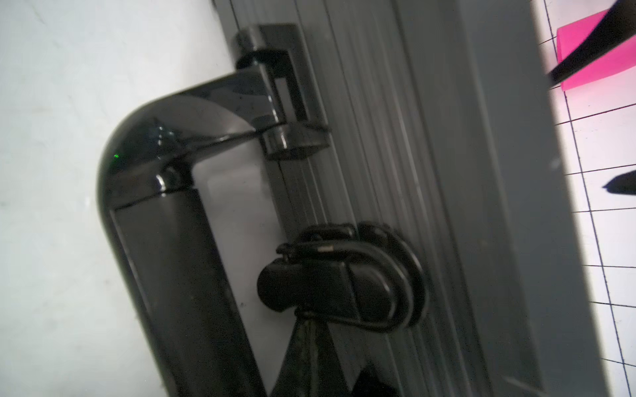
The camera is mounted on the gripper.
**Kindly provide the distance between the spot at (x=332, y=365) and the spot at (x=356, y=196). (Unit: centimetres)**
About 4.8 cm apart.

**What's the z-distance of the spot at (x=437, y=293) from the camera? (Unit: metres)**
Estimated at 0.064 m.

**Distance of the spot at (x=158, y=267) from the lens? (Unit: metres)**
About 0.063 m from the camera.

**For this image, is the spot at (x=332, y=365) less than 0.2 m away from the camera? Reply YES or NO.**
YES

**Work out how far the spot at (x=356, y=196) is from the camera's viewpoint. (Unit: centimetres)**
It's 7.3 cm away.

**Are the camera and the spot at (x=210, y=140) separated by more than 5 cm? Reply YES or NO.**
YES

